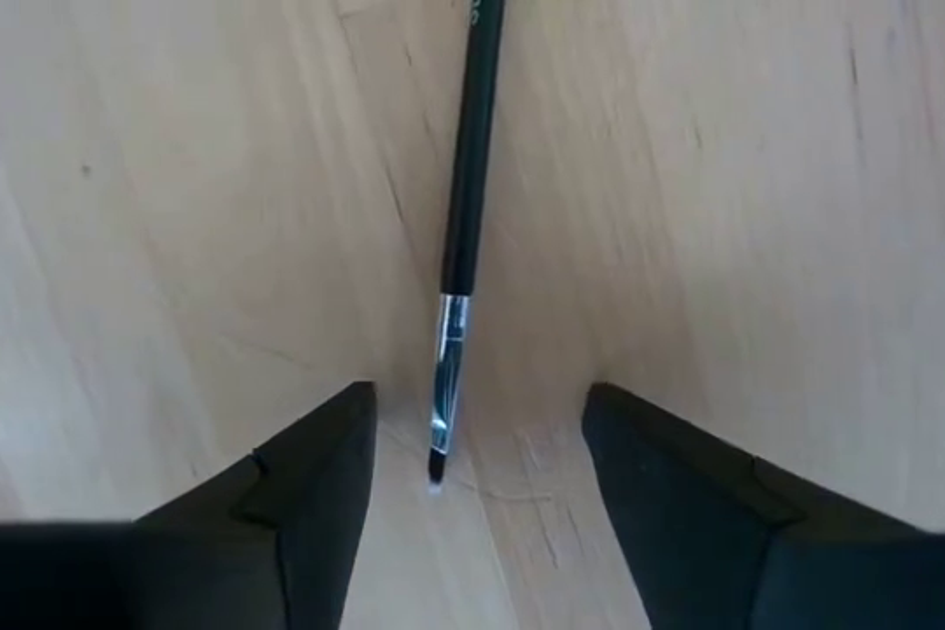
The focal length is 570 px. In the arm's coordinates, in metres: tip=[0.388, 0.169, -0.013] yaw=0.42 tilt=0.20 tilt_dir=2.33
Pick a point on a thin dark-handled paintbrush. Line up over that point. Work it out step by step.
Thin dark-handled paintbrush: at (466, 209)
Going straight down, the gripper lands at: (491, 407)
Offset right in the image: about -0.005 m
Offset up in the image: about 0.037 m
Image right, in the arm's axes = (cos(yaw), sin(yaw)) = (cos(0.42), sin(0.42)) = (0.913, 0.408)
Image up, in the arm's axes = (-sin(yaw), cos(yaw)) = (-0.408, 0.913)
Move = offset right * image right + offset up * image up = -0.005 * (0.913, 0.408) + 0.037 * (-0.408, 0.913) = (-0.020, 0.032) m
Target = tip + move = (0.388, 0.169) + (-0.020, 0.032) = (0.368, 0.201) m
Length of the move = sqrt((-0.020)^2 + 0.032^2) = 0.038 m
Lined up already (within 0.02 m)? 0.038 >= 0.02, so no
